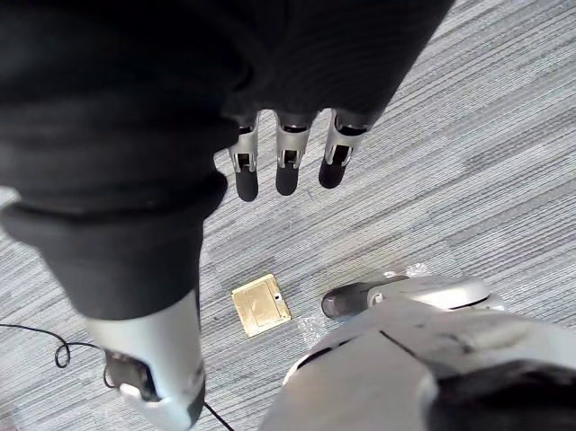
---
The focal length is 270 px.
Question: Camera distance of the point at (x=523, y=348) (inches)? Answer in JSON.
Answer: {"answer_in": 4.4}

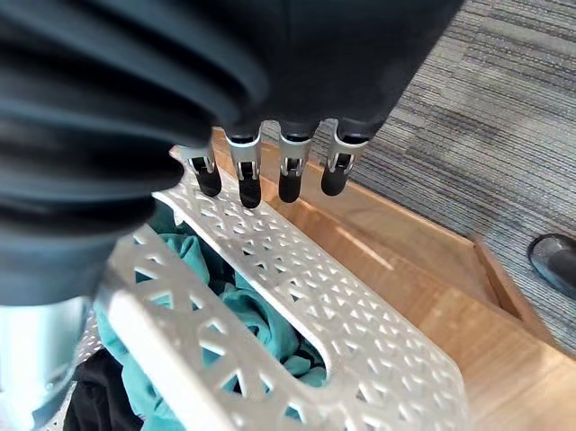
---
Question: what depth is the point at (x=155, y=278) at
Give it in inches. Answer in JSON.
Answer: {"answer_in": 3.6}

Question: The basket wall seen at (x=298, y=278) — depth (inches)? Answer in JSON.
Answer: {"answer_in": 6.2}

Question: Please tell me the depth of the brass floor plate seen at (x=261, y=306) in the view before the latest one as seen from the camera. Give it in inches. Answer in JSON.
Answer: {"answer_in": 24.8}

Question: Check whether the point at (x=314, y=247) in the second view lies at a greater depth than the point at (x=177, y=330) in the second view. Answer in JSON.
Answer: {"answer": true}

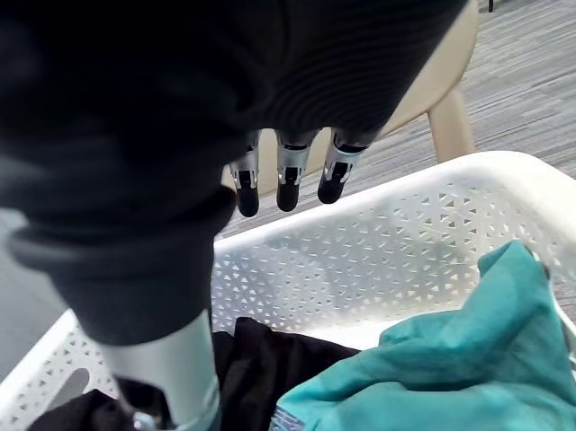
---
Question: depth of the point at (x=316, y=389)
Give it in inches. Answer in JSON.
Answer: {"answer_in": 7.2}

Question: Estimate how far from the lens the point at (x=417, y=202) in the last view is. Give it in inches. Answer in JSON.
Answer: {"answer_in": 7.2}

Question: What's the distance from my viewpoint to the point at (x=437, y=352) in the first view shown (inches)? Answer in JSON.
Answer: {"answer_in": 4.8}

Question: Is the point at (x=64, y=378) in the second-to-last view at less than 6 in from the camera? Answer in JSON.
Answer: {"answer": true}

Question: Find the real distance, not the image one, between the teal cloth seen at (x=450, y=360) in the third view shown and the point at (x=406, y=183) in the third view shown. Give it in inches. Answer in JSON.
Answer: {"answer_in": 4.2}

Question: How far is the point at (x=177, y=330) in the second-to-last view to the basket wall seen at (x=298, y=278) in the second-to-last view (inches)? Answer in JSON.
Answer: {"answer_in": 3.4}

